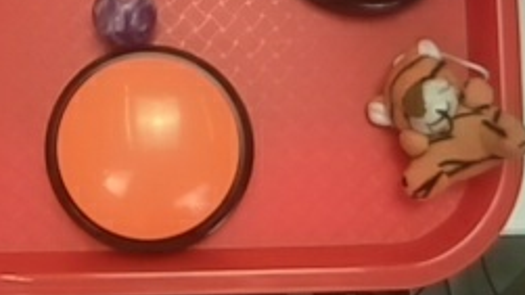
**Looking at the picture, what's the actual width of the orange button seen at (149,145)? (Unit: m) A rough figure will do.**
I'd say 0.08 metres.

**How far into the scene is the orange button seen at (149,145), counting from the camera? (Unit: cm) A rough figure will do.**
I'd estimate 26 centimetres.

